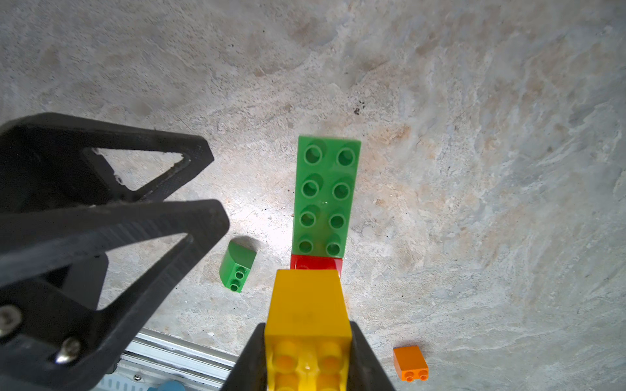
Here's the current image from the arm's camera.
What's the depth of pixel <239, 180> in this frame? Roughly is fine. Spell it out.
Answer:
Twenty-two centimetres
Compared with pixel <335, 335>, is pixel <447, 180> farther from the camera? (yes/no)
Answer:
Yes
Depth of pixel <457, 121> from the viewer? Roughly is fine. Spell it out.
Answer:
Nineteen centimetres
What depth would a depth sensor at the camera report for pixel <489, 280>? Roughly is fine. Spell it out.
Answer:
Twenty-five centimetres
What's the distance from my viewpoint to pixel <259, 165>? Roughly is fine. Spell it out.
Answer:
Twenty-one centimetres
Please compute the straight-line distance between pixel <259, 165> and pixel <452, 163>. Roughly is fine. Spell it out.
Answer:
Eighteen centimetres
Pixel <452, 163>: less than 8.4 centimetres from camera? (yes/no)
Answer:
No
